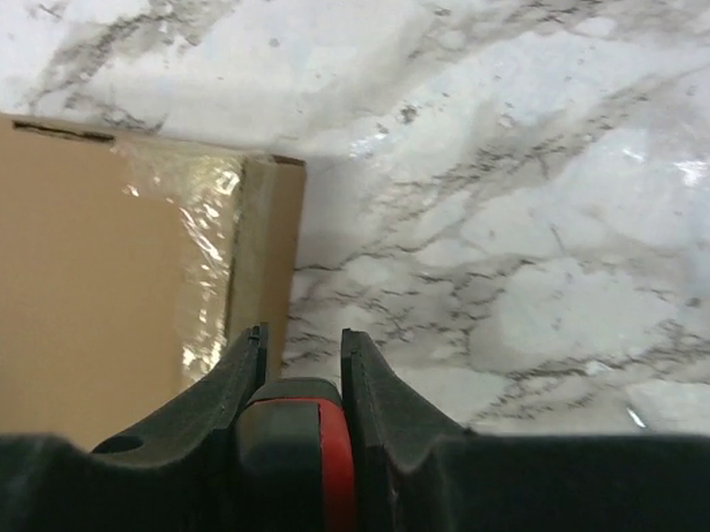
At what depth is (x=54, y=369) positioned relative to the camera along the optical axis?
0.25 m

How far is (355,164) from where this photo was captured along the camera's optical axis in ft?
0.81

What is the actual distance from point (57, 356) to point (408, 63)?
0.21 m

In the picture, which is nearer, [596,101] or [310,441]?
[310,441]

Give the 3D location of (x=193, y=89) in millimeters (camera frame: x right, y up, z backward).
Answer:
(-83, 91, -269)

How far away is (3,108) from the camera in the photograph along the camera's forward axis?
316 mm

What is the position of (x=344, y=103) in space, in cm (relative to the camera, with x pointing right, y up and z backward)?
(-0.5, 7.5, -24.3)

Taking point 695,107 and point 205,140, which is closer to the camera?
point 695,107

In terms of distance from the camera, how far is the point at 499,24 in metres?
0.22

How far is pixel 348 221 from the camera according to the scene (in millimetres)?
251

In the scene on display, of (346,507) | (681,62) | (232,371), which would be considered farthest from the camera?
(681,62)

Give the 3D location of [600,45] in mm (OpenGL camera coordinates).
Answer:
(94, 85, -207)

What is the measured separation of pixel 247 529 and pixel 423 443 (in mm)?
32

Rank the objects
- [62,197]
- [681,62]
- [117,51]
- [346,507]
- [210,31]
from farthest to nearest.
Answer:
[117,51], [210,31], [62,197], [681,62], [346,507]

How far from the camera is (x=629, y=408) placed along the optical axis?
0.727ft

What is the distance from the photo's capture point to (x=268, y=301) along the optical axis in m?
0.24

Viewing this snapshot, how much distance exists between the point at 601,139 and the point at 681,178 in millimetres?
32

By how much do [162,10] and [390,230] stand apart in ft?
0.54

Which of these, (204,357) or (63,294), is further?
(63,294)

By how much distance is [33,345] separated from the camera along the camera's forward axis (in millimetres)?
253

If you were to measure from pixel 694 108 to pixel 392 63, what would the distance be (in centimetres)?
11.8

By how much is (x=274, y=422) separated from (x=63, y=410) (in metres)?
0.22

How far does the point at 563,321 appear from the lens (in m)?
0.23
